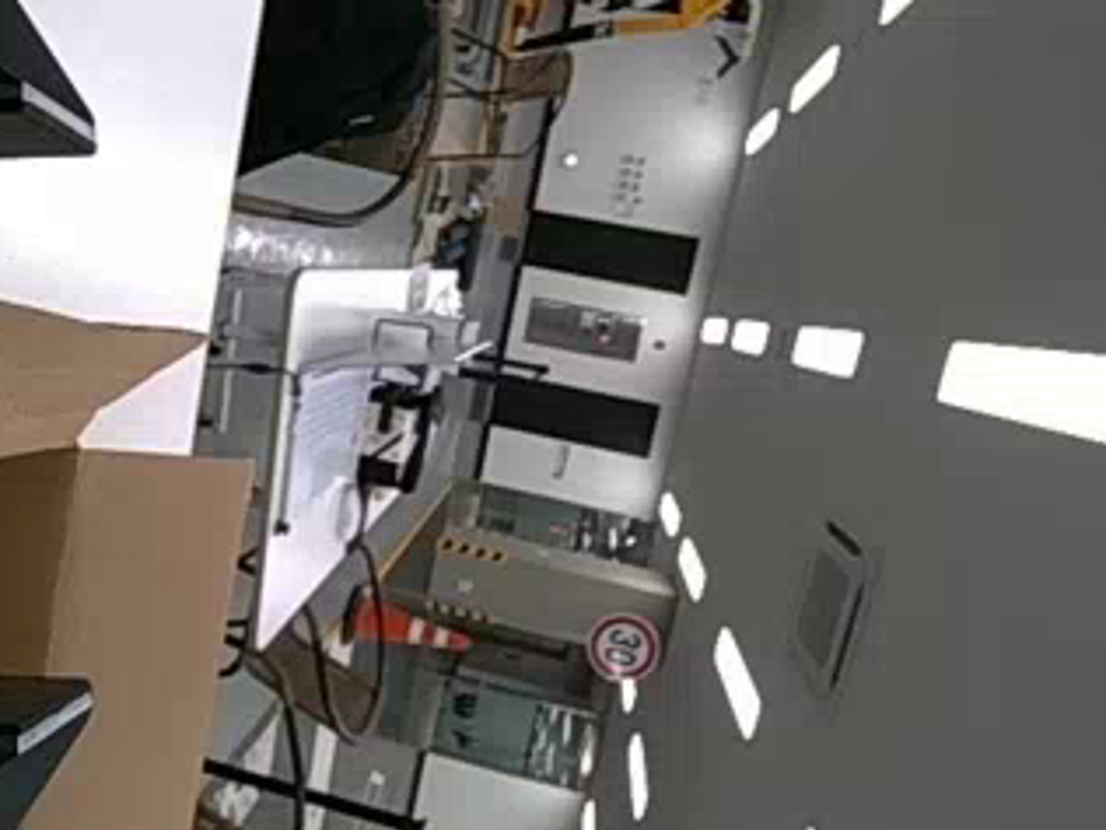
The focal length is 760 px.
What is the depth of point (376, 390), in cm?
144.7
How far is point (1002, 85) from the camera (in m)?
3.476
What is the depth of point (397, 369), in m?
1.461
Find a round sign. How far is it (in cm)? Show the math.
Location: (624, 649)
Endpoints: (589, 649), (659, 649)
Size in pixels = 659 − 589 = 70 px
Physical size ≈ 44.9 cm
Distance from the camera = focal length × physical size ÷ size in pixels = 760 × 44.9 ÷ 70 = 487.5 cm
